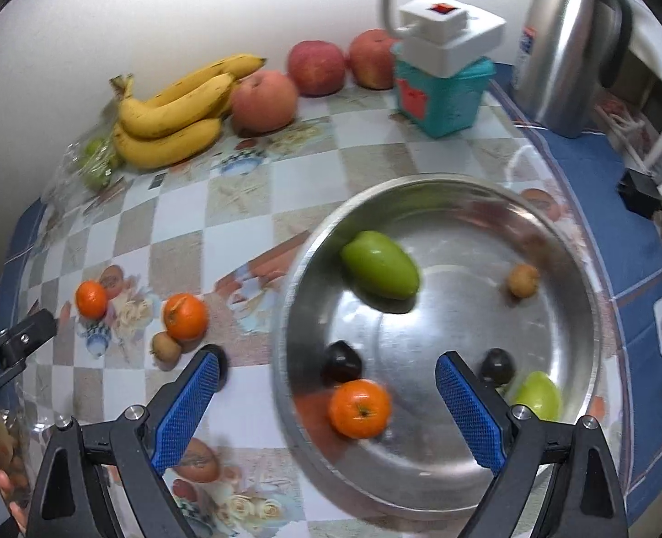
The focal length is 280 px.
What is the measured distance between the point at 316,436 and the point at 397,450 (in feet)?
0.194

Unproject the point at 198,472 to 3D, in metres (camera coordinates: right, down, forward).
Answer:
(-0.104, 0.159, 0.159)

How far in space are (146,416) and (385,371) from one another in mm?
149

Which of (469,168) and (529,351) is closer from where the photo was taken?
(529,351)

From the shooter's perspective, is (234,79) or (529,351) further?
(234,79)

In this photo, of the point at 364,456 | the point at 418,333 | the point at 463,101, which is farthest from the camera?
the point at 463,101

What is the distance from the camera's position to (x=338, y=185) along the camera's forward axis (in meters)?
0.237

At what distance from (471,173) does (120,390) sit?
0.390 m

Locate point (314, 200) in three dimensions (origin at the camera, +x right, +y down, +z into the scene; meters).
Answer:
(-0.014, -0.058, 0.234)

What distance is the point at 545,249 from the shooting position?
0.563 ft

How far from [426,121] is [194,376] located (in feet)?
0.911

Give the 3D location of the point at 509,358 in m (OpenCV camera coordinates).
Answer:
(0.118, 0.058, 0.151)

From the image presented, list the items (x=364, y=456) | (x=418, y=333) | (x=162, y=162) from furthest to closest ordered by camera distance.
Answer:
(x=162, y=162) → (x=418, y=333) → (x=364, y=456)

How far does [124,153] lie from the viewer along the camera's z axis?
0.267 m

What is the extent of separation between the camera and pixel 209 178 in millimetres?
262

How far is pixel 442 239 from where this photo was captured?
20.5cm

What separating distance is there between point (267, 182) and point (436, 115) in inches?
6.81

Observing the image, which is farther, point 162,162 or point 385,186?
point 162,162

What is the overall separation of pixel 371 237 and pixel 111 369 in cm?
27.0

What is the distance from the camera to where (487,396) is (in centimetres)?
7.4

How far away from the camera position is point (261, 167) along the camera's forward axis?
25.7cm

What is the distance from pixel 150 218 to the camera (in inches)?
10.05

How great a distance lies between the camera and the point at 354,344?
0.186m
